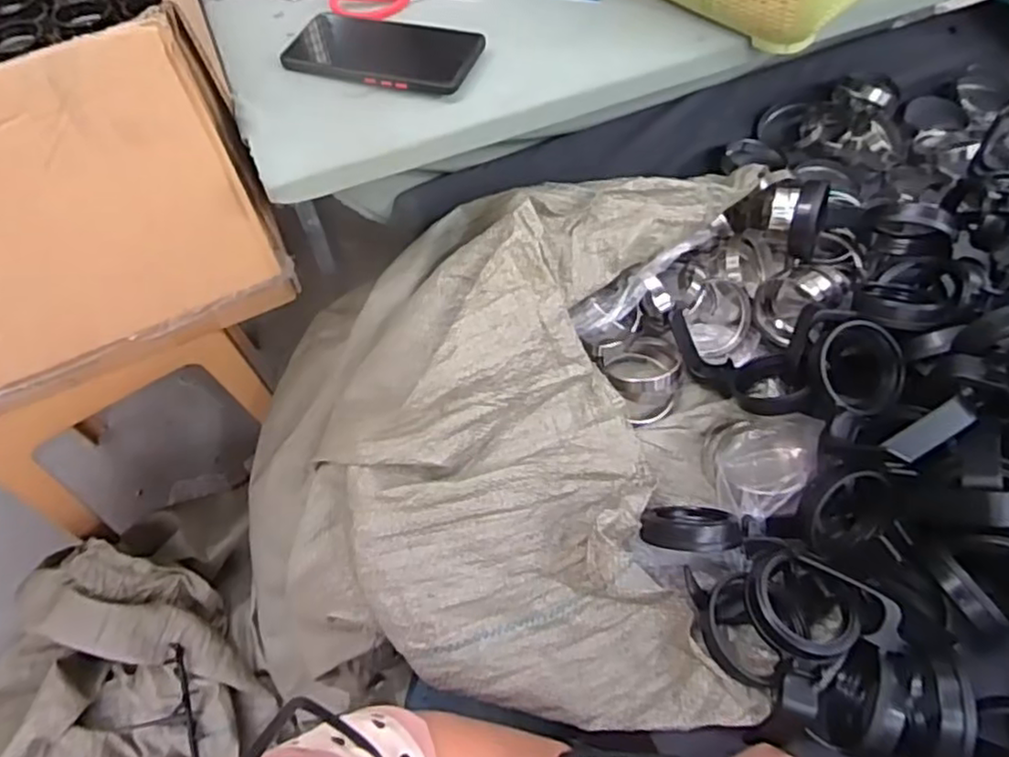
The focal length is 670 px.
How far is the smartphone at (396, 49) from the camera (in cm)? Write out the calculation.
Opposite edges: (290, 42), (472, 68)
Physical size across the line of sight ≈ 15.4 cm
Size in the image = √((472 − 290)² + (68 − 42)²) = 184 px
Distance = focal length × physical size ÷ size in the image = 670 × 15.4 ÷ 184 = 56.1 cm
